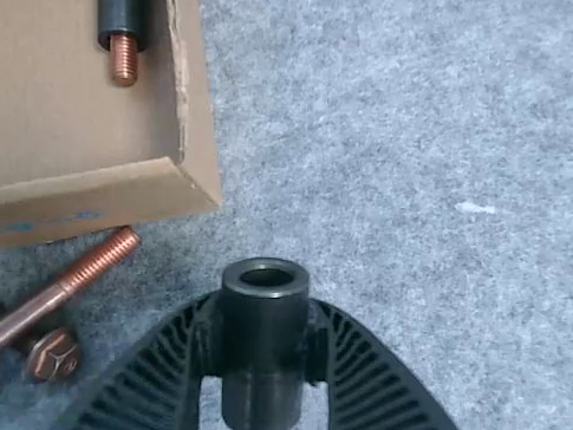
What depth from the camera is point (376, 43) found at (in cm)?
19.7

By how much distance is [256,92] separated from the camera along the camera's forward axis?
200 millimetres

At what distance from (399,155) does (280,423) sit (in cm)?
10.5

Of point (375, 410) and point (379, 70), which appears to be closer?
point (375, 410)

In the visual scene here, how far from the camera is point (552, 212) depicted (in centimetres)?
17.7

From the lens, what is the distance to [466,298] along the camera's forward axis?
17.5 cm

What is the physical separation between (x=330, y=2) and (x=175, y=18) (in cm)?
7.4

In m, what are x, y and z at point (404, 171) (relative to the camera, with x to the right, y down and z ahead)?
(0.042, -0.015, 0.187)

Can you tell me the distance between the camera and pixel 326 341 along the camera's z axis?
0.364 ft

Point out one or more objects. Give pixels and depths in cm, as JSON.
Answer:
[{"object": "black sleeve", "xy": [262, 378], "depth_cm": 11.4}]

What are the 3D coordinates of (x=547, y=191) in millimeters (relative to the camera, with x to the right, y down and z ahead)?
(88, -8, 178)

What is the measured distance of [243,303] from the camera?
11.0 centimetres

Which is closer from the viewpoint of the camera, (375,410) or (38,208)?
(375,410)

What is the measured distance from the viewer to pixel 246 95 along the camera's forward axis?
7.90 inches

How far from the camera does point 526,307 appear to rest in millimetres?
172

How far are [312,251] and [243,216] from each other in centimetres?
2.8
